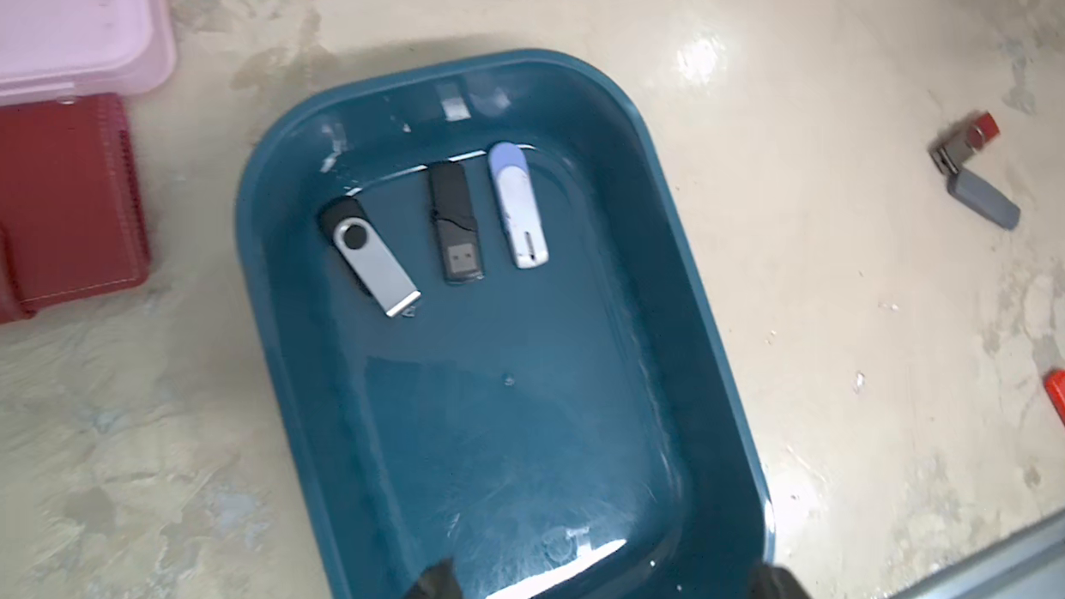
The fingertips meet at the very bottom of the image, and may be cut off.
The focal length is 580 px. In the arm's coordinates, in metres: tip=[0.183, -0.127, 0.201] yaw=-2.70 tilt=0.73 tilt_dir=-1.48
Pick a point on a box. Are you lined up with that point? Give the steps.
Box: pixel (528, 427)
Where the gripper would land if lowered vertically: (499, 471)
Offset right in the image ≈ 0.013 m
Offset up in the image ≈ 0.018 m
Image right, in the arm's axes = (cos(yaw), sin(yaw)) = (cos(-2.70), sin(-2.70)) = (-0.904, -0.427)
Image up, in the arm's axes = (-sin(yaw), cos(yaw)) = (0.427, -0.904)
Move = offset right · image right + offset up · image up = 0.013 · (-0.904, -0.427) + 0.018 · (0.427, -0.904) = (-0.004, -0.022) m
New position = tip + move = (0.183, -0.127) + (-0.004, -0.022) = (0.179, -0.149) m
Distance to move = √((-0.004)² + (-0.022)²) = 0.022 m
Lined up (within 0.02 m)? 0.022 ≥ 0.02, so no
